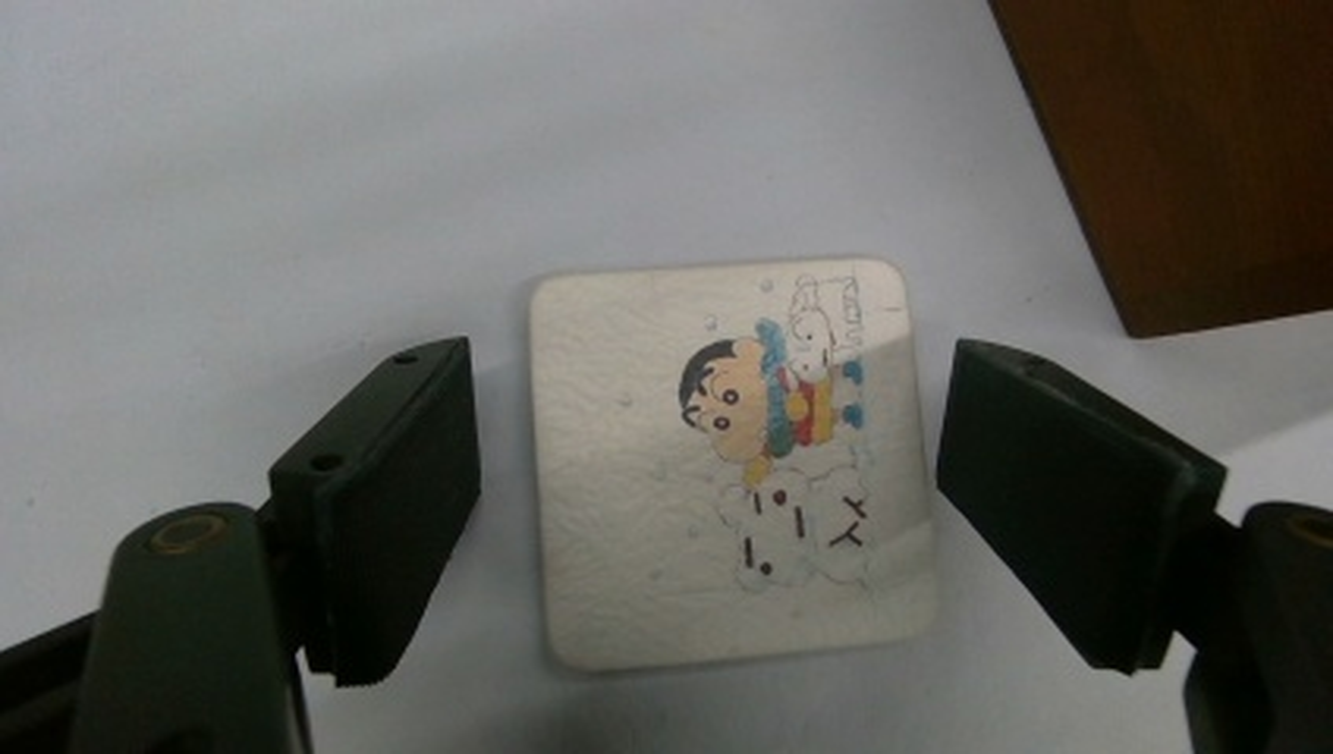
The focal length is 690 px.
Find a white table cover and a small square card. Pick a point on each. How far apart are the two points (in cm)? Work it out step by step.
White table cover: at (237, 155), depth ≈ 10.4 cm
Small square card: at (730, 463), depth ≈ 10.1 cm
Difference across the image ≈ 8.9 cm
Depth difference = 10.4 - 10.1 = 0.3 cm
Straight-line distance = √(difference across the image² + depth difference²) = √(8.9² + 0.3²) = 8.9 cm
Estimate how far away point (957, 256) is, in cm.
11.1
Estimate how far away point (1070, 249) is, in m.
0.11
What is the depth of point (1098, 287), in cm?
11.2
